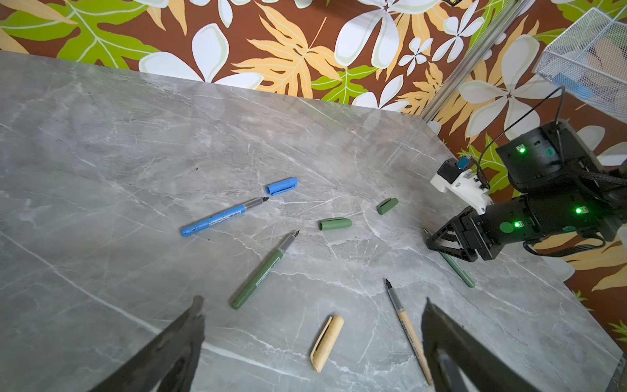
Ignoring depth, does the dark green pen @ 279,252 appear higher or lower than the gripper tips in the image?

Higher.

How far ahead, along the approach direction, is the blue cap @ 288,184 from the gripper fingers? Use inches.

~10.5in.

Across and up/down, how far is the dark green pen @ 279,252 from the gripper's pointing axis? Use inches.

1.7in left and 4.1in down.

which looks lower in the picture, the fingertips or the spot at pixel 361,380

The spot at pixel 361,380.

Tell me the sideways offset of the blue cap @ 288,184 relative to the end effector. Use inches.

1.5in left.

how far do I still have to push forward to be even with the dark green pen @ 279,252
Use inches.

~6.3in.

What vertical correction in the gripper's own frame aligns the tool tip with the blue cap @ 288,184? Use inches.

2.4in down.

